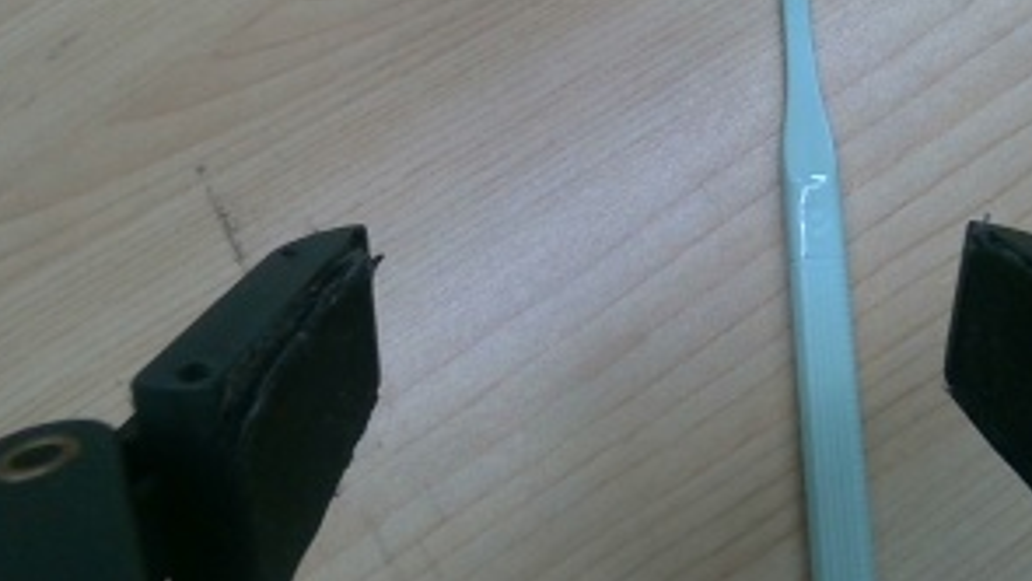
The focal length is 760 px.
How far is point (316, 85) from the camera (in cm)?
19.6
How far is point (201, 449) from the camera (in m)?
0.063
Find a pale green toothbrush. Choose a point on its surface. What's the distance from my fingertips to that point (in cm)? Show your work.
Where the fingertips would meet: at (649, 267), depth ≈ 11.2 cm
Pale green toothbrush: at (816, 260), depth ≈ 16.8 cm
Ahead = object depth − fingertip depth = 16.8 − 11.2 = 5.6 cm
Right of the fingertips ≈ 4.2 cm
Down from the fingertips ≈ 0.2 cm
Distance = √(ahead² + right² + down²) = √(5.6² + 4.2² + 0.2²) = 7.0 cm
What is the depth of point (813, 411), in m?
0.163
